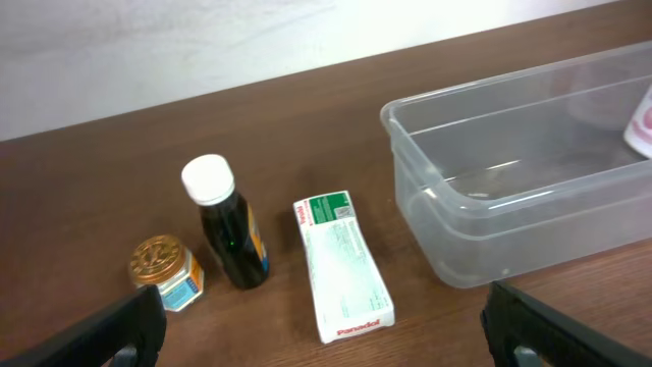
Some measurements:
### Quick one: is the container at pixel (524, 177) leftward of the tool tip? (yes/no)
no

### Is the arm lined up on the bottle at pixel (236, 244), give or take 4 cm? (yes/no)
no

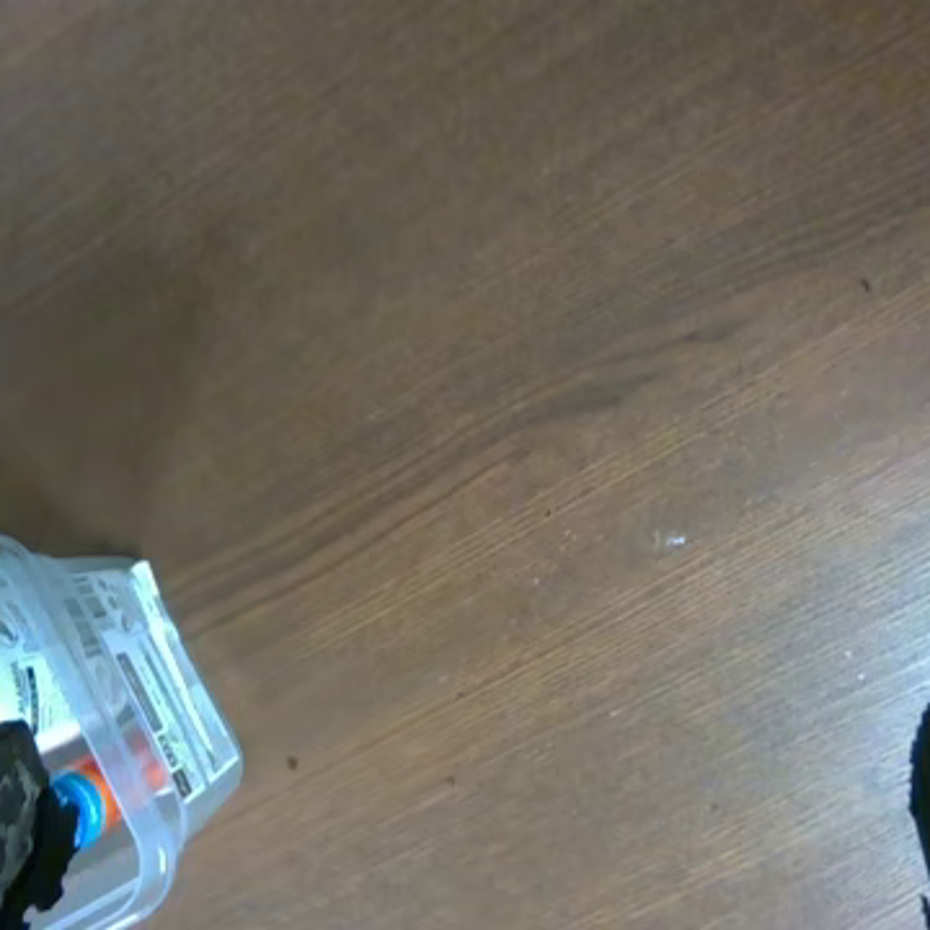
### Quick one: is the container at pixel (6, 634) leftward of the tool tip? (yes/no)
yes

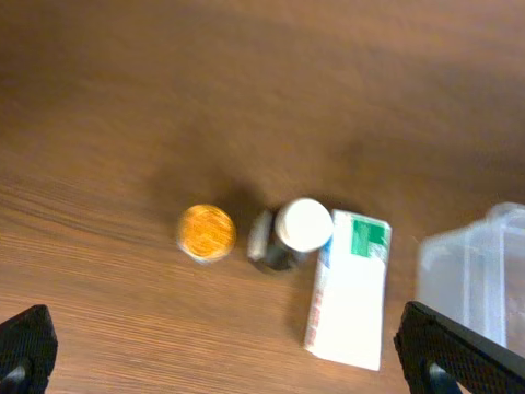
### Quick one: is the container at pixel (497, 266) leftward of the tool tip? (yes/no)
no

